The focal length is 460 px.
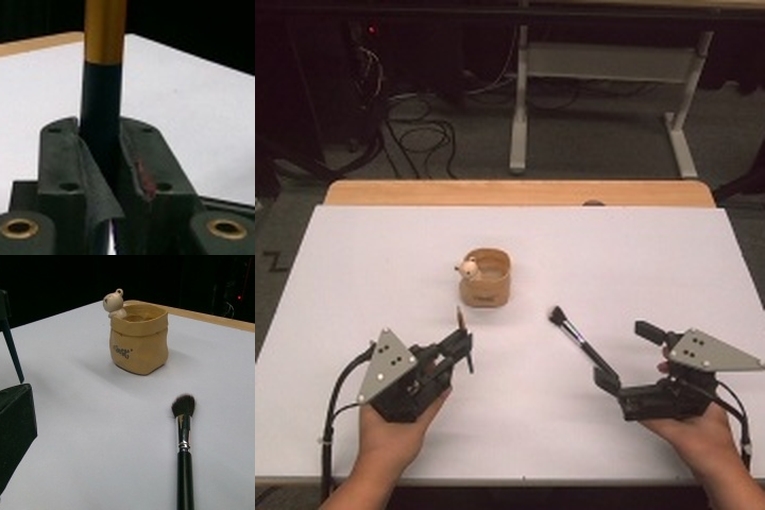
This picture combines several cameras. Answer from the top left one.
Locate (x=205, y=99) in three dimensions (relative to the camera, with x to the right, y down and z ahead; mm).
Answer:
(77, -28, 490)

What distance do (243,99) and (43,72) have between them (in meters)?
0.214

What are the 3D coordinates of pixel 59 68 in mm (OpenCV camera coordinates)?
(-78, -67, 515)

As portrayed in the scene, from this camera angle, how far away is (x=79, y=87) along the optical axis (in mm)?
475

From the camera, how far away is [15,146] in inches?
13.62

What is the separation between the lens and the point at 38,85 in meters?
0.464

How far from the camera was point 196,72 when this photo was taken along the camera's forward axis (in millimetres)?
566

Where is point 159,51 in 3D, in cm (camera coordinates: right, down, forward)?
(3.9, -10.0, 62.4)

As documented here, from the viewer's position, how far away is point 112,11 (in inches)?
3.07

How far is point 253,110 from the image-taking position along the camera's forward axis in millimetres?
480

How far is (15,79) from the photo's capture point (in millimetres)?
470

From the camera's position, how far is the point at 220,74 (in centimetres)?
57.2

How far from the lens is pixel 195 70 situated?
57.0 cm
